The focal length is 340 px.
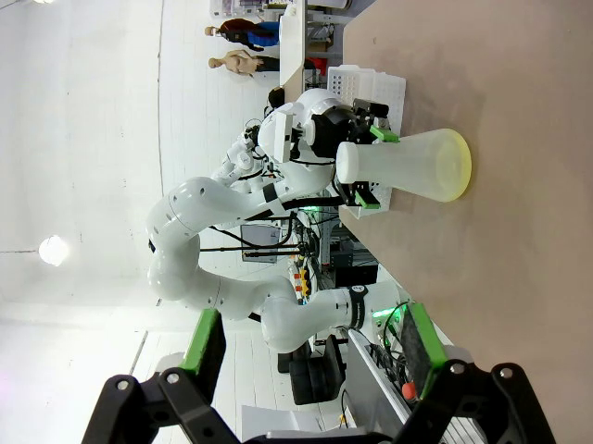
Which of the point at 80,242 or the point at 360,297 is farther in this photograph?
the point at 80,242

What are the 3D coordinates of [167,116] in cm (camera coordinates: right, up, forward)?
(-178.0, 150.6, 414.3)

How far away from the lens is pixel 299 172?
615 mm

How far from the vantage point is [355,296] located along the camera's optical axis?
898 mm

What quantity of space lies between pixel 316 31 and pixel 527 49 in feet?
12.902

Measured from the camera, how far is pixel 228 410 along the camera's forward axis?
2.712m

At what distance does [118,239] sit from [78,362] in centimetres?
196.9

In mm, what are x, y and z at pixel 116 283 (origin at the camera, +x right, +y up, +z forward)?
(-2767, -852, 4535)

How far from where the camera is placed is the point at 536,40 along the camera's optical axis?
250 mm

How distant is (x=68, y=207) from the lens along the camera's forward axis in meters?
4.070

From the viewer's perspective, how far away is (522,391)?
7.7 centimetres

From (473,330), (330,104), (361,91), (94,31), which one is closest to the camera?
(473,330)

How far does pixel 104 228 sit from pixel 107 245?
0.882ft

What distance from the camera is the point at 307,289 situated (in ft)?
6.930

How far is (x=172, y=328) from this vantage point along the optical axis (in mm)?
3783

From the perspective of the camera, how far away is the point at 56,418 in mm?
2197

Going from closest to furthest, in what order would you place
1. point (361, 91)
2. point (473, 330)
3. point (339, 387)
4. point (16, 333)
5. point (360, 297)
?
point (473, 330)
point (361, 91)
point (360, 297)
point (339, 387)
point (16, 333)

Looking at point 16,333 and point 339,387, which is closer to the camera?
point 339,387

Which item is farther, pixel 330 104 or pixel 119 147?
pixel 119 147

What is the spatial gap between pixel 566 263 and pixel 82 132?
5.034 m

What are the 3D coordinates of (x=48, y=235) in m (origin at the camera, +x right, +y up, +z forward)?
(-3.752, -0.122, 4.061)

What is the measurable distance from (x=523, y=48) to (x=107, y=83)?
4825 mm

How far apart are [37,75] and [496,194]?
17.693ft
